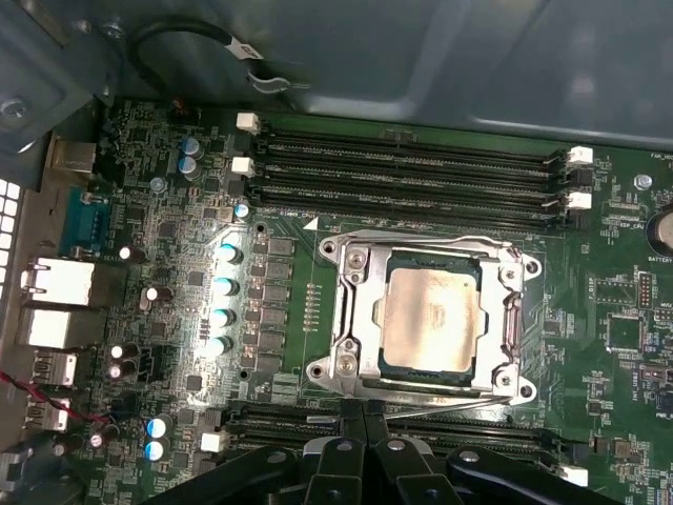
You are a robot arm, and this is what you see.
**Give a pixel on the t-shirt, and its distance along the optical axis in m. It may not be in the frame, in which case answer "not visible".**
not visible

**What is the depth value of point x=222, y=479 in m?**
~0.094 m

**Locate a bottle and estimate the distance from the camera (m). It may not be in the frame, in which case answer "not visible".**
not visible

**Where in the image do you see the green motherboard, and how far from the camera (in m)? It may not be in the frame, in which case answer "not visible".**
x=159, y=242, 0.190 m

